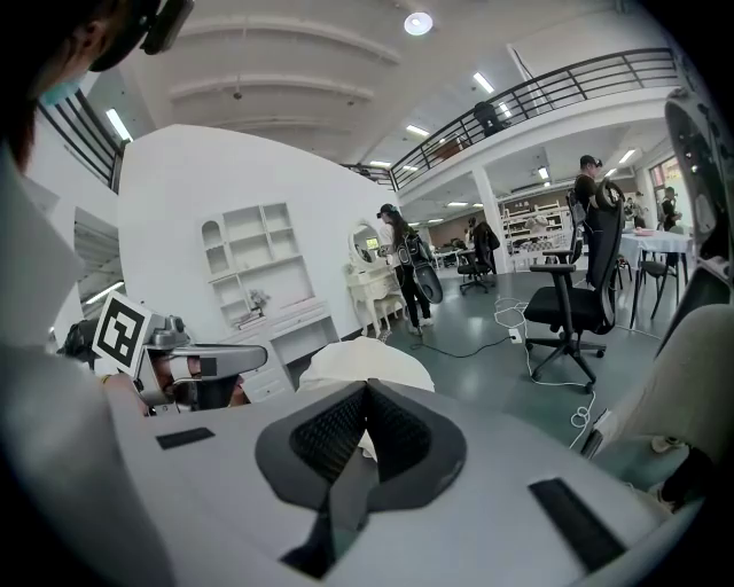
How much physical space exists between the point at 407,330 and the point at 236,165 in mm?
2936

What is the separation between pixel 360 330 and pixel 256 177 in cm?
239.8

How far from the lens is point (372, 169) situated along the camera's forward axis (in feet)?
14.136

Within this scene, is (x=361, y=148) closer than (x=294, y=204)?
No

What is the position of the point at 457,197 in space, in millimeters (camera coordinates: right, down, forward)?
(2831, -3120, 4835)

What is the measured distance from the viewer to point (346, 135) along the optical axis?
4.744 metres

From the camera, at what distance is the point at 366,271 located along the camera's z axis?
91.19 inches

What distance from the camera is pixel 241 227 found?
1.577m

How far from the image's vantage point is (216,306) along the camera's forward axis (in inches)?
55.06

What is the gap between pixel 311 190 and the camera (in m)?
1.987

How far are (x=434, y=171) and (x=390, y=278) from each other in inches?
121.89

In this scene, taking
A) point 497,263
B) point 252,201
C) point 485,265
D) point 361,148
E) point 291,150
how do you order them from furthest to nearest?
point 361,148, point 497,263, point 485,265, point 291,150, point 252,201

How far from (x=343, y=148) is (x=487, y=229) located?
20.059ft

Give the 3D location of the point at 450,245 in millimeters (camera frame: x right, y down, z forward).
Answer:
(3339, -1996, 6657)

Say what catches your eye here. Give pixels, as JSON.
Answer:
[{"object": "black office chair", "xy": [574, 299]}, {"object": "garment", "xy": [368, 360]}]

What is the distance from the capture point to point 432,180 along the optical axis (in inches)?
138.49

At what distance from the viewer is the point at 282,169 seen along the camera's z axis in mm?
1767

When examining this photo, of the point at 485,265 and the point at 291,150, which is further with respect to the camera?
the point at 485,265
